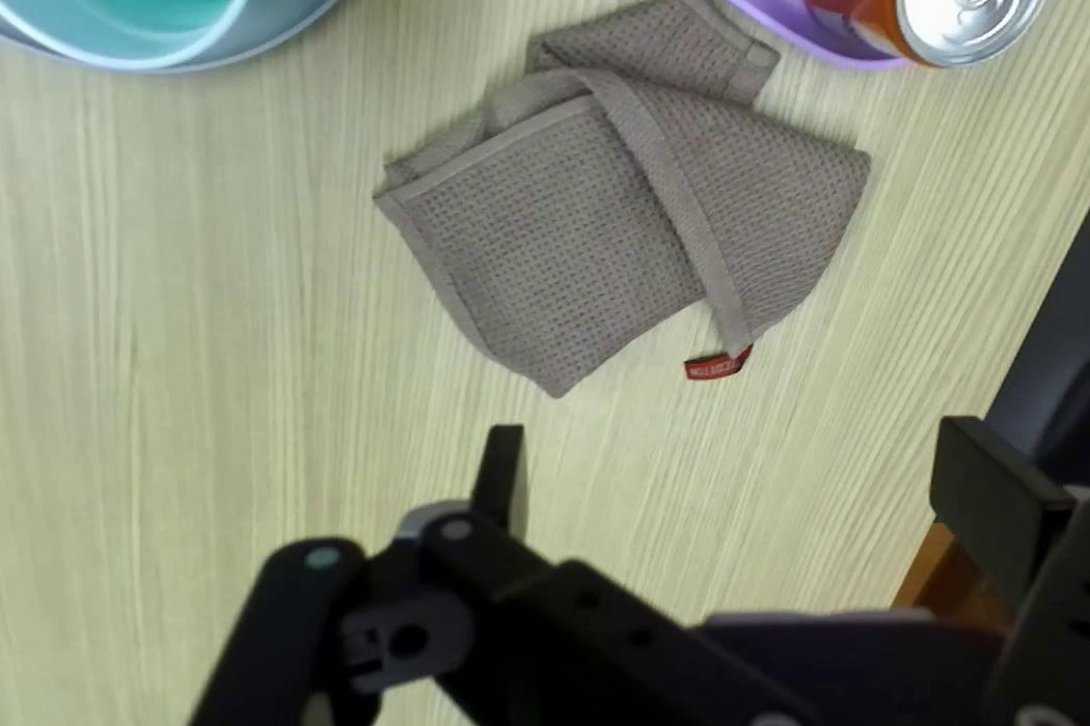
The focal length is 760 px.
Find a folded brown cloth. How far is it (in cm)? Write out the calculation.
Position in the image: (623, 197)
Edges: (472, 345), (756, 100)
Apparent span = sqrt((756 - 472)^2 + (345 - 100)^2) = 375 px
Physical span ≈ 18.9 cm
Distance = focal length * physical span / apparent span = 760 * 18.9 / 375 = 38.3 cm
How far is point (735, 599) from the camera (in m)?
0.54
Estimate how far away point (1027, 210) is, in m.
0.41
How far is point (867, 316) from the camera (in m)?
0.43
